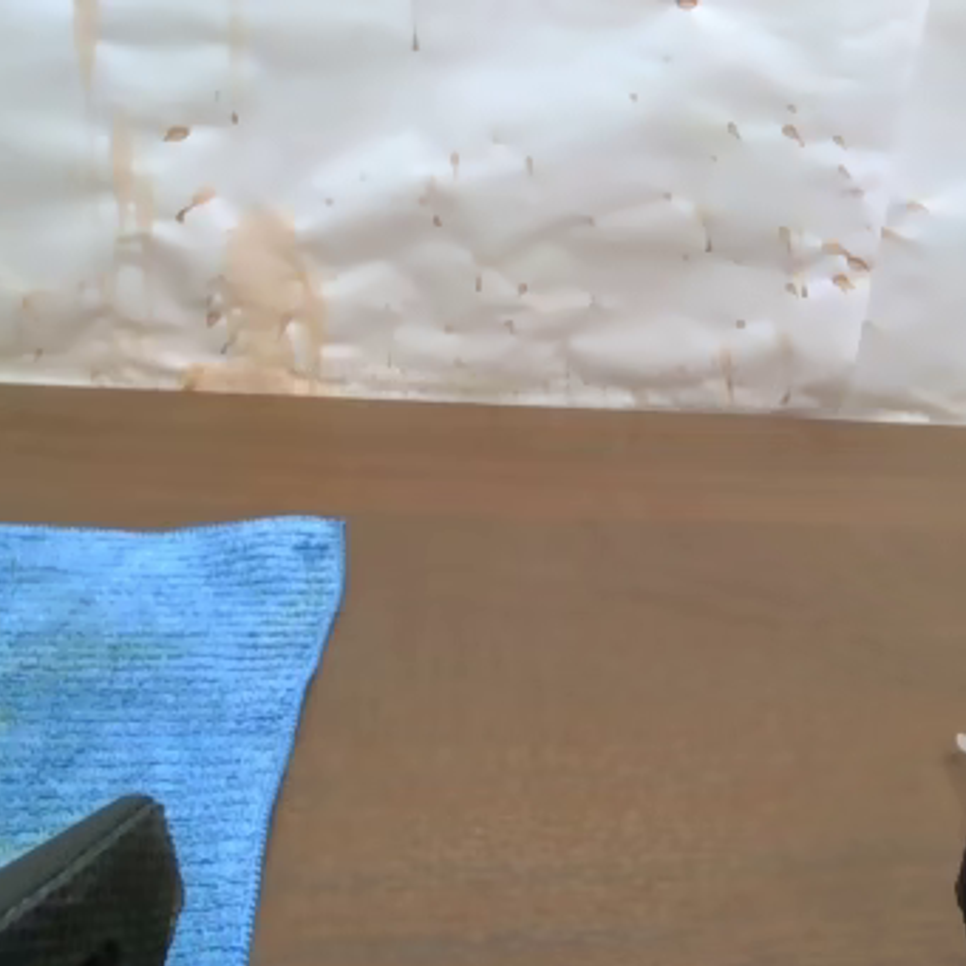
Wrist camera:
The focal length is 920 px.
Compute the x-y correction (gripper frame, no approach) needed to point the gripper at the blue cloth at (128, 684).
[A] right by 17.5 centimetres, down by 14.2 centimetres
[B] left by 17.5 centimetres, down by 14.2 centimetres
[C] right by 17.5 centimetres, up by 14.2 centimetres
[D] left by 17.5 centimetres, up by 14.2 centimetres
B
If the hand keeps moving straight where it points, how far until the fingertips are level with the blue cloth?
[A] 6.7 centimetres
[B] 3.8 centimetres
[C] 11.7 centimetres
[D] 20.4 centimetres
D
